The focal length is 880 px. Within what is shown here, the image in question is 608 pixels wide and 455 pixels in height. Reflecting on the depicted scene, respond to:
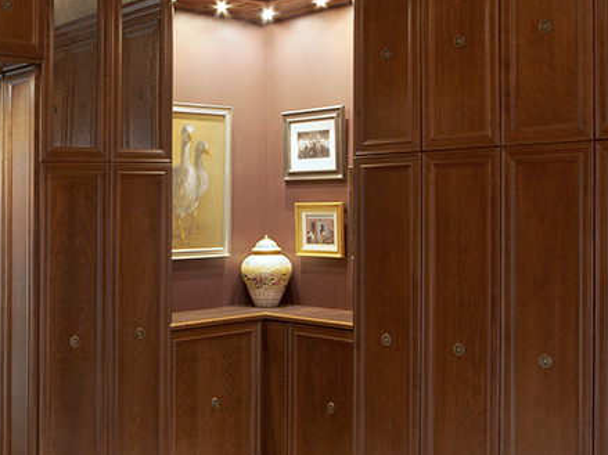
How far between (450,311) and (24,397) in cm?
198

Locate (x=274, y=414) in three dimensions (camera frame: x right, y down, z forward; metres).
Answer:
(-0.16, 1.03, 4.84)

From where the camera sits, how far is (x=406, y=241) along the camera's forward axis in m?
4.03

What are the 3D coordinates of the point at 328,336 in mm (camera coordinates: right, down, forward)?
(123, 568, 4576)

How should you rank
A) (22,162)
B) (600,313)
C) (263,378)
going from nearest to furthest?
(600,313) → (22,162) → (263,378)

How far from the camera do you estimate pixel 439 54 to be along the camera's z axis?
12.9 feet

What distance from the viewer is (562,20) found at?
3539 millimetres

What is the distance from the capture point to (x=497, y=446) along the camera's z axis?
12.1 ft

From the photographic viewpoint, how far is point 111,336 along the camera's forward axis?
4154 mm

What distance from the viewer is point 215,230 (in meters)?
5.10

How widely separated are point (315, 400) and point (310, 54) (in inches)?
77.3

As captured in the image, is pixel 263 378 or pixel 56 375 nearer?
pixel 56 375

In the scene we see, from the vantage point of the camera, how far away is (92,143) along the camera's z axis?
4109 mm

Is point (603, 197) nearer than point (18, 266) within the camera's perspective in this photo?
Yes

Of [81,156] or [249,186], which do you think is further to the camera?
[249,186]

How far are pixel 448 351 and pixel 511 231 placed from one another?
0.60m

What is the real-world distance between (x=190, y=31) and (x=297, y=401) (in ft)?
7.09

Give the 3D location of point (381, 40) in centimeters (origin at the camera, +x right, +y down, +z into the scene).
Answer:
(35, -86, 415)

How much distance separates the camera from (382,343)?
4.13 m

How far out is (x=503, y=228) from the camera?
3.70 m

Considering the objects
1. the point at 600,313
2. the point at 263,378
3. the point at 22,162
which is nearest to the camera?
the point at 600,313

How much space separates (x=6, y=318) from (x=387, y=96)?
2.09 m

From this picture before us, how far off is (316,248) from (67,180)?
5.21ft
